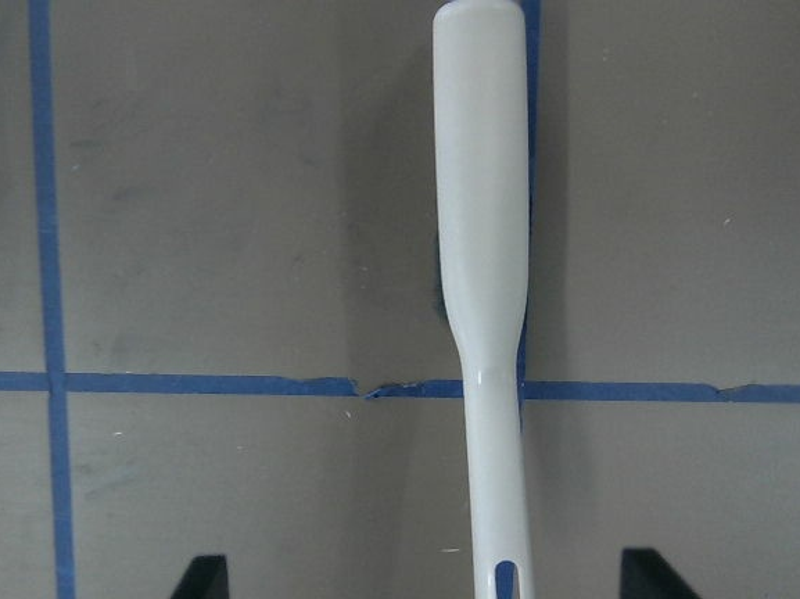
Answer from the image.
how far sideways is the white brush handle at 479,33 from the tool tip 3.1 centimeters to the right.
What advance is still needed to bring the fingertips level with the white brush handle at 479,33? The white brush handle at 479,33: 11.7 centimeters.
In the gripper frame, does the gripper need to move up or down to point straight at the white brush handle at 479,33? Move the gripper up.
